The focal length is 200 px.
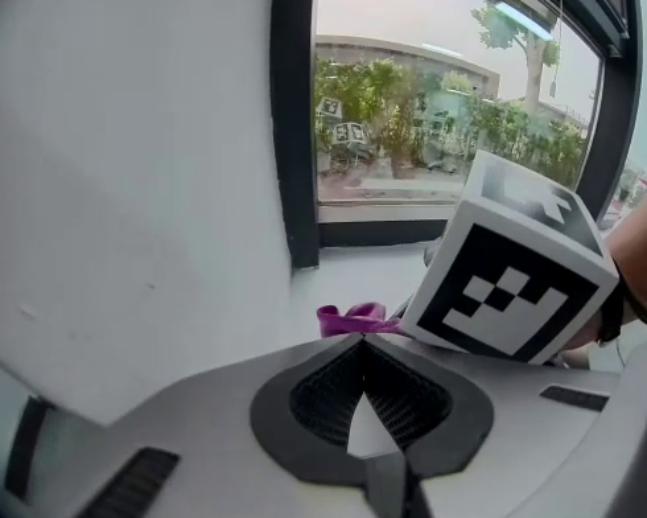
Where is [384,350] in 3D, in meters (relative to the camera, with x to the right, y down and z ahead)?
(0.027, 0.044, 0.087)

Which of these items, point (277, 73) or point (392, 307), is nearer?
point (277, 73)

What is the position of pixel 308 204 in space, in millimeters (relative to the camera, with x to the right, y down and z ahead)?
(-21, -71, 256)

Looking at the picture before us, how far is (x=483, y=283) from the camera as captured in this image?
0.055m

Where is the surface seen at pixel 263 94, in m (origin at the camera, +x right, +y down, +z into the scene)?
(-0.066, -0.160, 0.160)

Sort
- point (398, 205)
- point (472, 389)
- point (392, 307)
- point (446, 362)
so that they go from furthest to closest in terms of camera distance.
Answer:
point (398, 205), point (392, 307), point (446, 362), point (472, 389)

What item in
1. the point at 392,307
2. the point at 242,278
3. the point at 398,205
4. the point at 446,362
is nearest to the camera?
the point at 446,362

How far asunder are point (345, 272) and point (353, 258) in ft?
0.123

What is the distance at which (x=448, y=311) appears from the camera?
0.067 metres

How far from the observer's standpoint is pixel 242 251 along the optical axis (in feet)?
0.492

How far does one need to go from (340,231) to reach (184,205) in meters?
0.271

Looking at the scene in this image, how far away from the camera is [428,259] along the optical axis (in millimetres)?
127

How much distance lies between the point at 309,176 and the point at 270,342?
0.621ft

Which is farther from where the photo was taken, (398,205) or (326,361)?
(398,205)

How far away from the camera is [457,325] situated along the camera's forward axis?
6.8cm

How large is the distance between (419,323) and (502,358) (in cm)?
4.2

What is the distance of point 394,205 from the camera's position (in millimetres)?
372

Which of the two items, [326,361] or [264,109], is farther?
[264,109]

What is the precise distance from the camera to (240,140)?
13.5 cm

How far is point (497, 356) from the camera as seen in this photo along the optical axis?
0.204 ft

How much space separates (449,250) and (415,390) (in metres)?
0.056

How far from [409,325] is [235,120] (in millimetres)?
169

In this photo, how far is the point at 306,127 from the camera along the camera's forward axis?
196mm
